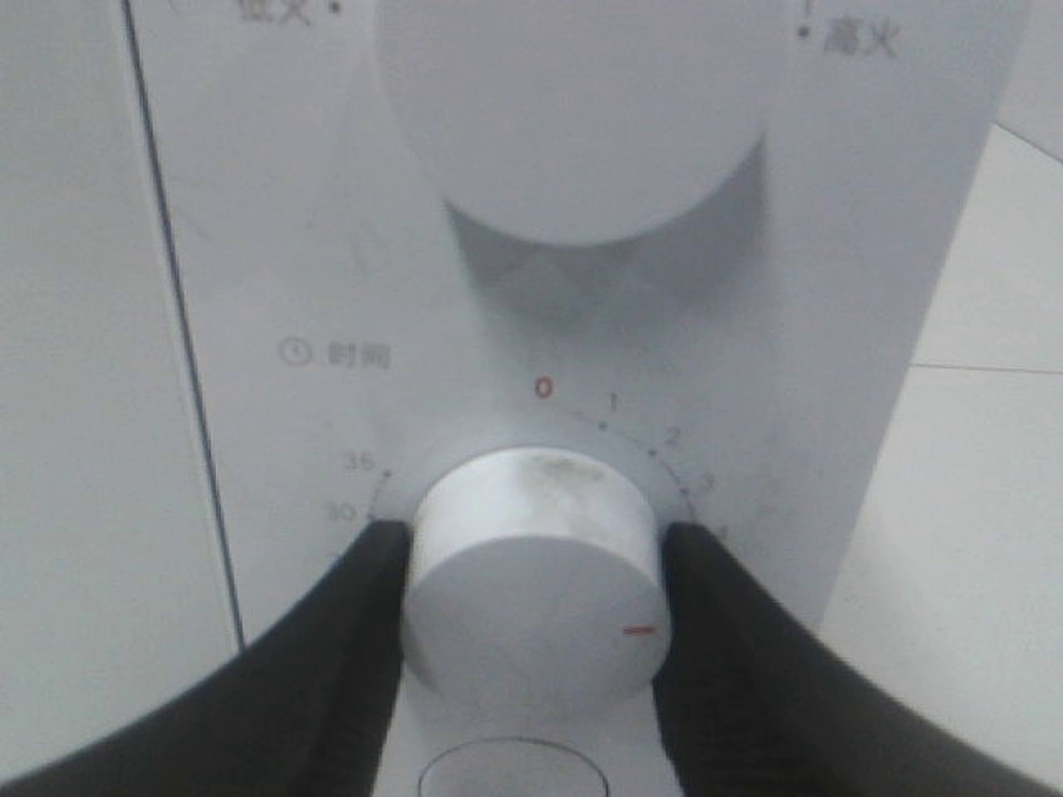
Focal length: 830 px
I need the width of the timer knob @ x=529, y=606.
About 32 mm across.
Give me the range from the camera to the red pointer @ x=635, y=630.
Roughly 106 mm.
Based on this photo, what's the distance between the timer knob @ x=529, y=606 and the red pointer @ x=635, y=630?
Just about 14 mm.
